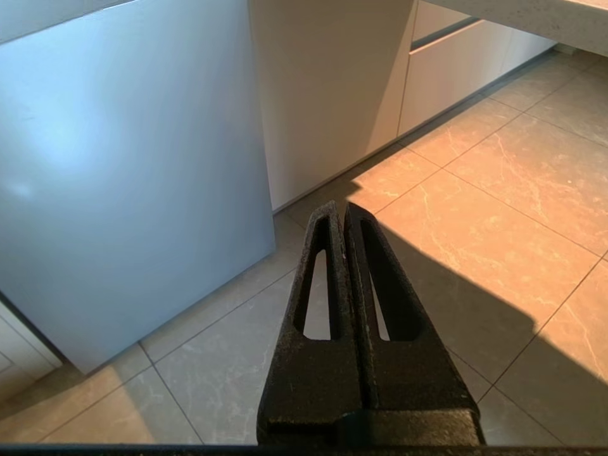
Between the bottom panel seen at 90,189 and point 69,391, what's the distance? Use a full sentence. From the bottom panel seen at 90,189 to point 69,391 it is 0.569 meters.
Report the depth value at point 180,178. Use a full sentence. In this image, the depth of point 180,178 is roughly 0.871 meters.
how far is point 220,247 from point 433,44 in real life
Tell me briefly. Straight-line distance, point 433,44 to point 220,247: 0.948 meters.
Let me know the depth of the bottom panel seen at 90,189. Use a full sentence. In this image, the depth of the bottom panel seen at 90,189 is roughly 0.752 meters.
Guess how far point 69,391 is from the lens. Use a full sentence. The distance from the camera to point 69,391 is 1.011 meters.
